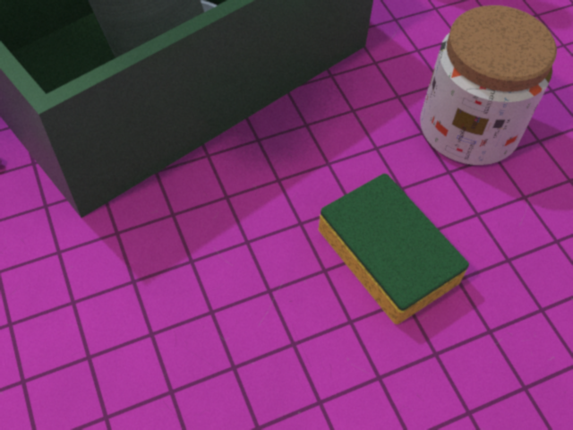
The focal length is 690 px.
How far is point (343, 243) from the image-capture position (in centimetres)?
49.5

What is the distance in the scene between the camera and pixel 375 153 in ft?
1.862

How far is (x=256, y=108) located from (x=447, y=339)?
0.247m

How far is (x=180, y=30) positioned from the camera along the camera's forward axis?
0.468m

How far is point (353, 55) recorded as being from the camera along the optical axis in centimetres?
62.8

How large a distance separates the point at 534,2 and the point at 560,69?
9.1 centimetres

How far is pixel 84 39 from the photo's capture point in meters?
0.624

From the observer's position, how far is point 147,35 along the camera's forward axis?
0.530 metres

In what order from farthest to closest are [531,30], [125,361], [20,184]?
[20,184] > [531,30] > [125,361]

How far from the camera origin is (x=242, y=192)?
54.3 centimetres

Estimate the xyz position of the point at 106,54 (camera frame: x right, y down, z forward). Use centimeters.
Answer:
(-16.1, -14.4, 61.5)

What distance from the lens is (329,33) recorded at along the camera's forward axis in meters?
0.580

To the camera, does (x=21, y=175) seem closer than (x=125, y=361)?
No

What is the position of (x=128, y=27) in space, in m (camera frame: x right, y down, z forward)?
(-0.121, -0.143, 0.526)

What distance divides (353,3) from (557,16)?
22.7 cm

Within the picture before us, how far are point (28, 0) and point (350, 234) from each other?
346 millimetres

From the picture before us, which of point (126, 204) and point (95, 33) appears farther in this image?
point (95, 33)
